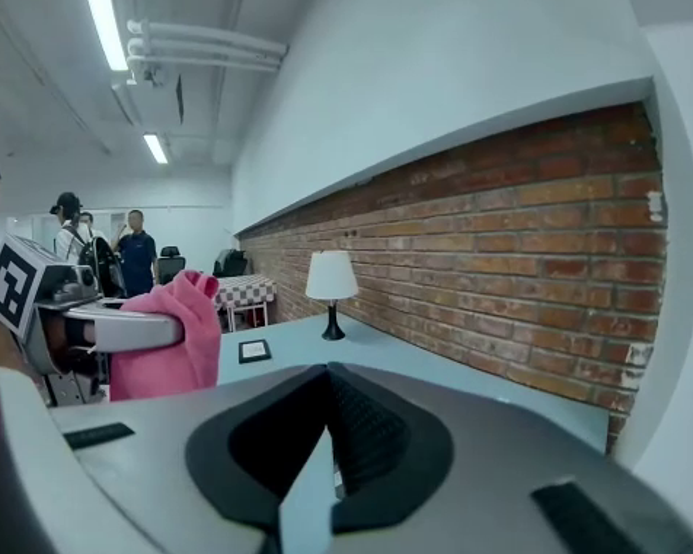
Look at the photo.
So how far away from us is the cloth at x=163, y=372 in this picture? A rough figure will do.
6 inches
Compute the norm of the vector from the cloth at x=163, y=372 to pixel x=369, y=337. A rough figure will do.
32 inches
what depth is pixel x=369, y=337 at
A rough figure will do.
35 inches
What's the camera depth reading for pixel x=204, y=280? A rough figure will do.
7 inches
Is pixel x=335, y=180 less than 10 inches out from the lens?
no
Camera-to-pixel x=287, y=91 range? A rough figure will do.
47 inches
